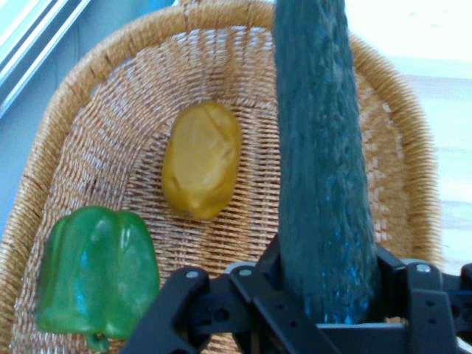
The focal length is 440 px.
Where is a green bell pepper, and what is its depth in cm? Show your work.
Position in the image: (97, 287)
Endpoints: (86, 335), (115, 212)
Size in pixels = sqrt((115 - 86)^2 + (335 - 212)^2) = 126 px
Physical size ≈ 7.8 cm
Depth = focal length * physical size / size in pixels = 440 * 7.8 / 126 = 27.2 cm
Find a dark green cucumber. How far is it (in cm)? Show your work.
Position in the image: (330, 268)
Endpoints: (281, 165), (362, 156)
Size in pixels = sqrt((362 - 281)^2 + (165 - 156)^2) = 81 px
Physical size ≈ 2.7 cm
Depth = focal length * physical size / size in pixels = 440 * 2.7 / 81 = 14.7 cm
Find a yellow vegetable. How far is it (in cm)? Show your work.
Position in the image: (203, 145)
Endpoints: (193, 219), (209, 102)
Size in pixels = sqrt((209 - 193)^2 + (219 - 102)^2) = 118 px
Physical size ≈ 8.5 cm
Depth = focal length * physical size / size in pixels = 440 * 8.5 / 118 = 31.7 cm
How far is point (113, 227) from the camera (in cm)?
28.2
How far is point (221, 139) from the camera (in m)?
0.31
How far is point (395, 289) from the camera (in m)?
0.14
